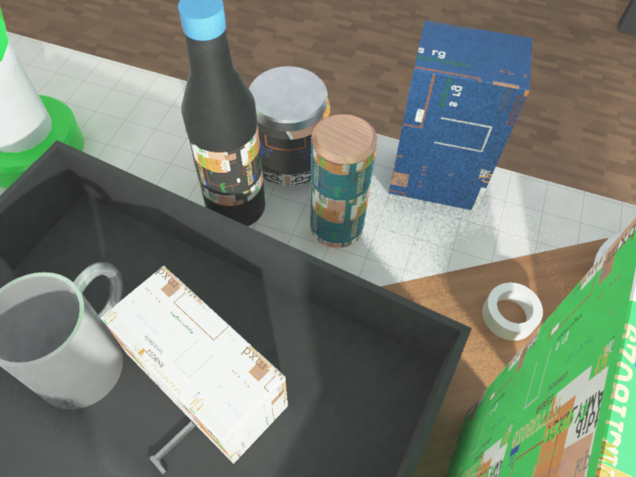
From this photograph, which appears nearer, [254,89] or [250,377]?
[250,377]

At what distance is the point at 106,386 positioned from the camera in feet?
1.520

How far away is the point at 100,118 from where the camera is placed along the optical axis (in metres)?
0.639

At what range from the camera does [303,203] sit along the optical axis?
0.583 metres

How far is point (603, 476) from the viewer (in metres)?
0.167

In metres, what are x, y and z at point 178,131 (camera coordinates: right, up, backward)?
(-0.154, 0.118, -0.631)

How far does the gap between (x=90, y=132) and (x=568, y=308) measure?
533 millimetres

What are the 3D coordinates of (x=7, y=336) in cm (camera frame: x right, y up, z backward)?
(-23.3, -7.4, -42.8)

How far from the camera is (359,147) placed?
447mm

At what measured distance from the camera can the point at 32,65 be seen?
683 millimetres

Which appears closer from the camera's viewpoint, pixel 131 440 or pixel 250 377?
pixel 250 377

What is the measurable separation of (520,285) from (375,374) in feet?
0.510

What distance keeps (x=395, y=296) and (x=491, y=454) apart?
0.502ft

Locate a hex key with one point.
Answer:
(168, 447)

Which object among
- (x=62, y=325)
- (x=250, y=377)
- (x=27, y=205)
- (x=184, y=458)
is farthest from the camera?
(x=27, y=205)

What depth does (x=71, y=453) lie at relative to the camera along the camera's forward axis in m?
0.446

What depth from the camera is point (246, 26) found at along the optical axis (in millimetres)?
1819

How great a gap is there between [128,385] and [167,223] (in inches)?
5.92
